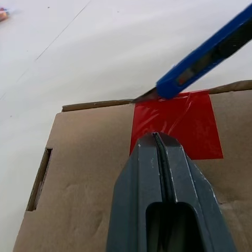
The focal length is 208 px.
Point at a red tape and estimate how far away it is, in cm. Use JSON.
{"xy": [177, 124], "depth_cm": 10.9}
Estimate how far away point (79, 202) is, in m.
0.094
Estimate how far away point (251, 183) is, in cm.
8.6
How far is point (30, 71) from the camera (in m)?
0.271
